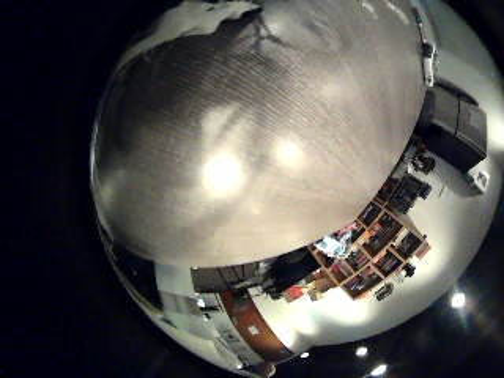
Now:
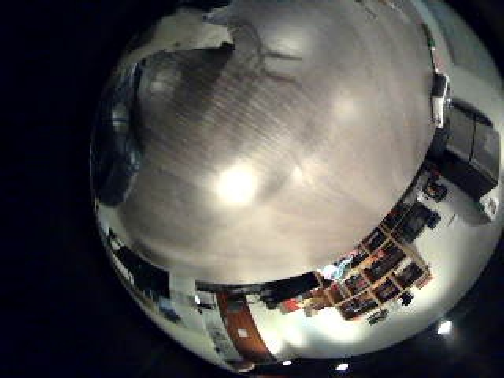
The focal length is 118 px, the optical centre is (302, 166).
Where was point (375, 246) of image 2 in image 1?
[371, 220]
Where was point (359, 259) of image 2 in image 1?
[356, 234]
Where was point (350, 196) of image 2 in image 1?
[388, 101]
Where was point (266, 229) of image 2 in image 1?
[333, 98]
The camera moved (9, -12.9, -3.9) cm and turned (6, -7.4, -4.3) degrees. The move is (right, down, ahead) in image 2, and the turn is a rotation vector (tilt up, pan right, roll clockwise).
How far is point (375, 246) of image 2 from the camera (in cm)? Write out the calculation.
Same point in image 1: (371, 220)
Lens distortion: too large to triangulate
Depth ≈ 150.1 cm
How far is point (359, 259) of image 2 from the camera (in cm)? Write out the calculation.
Same point in image 1: (356, 234)
Lens distortion: too large to triangulate
Depth ≈ 152.6 cm
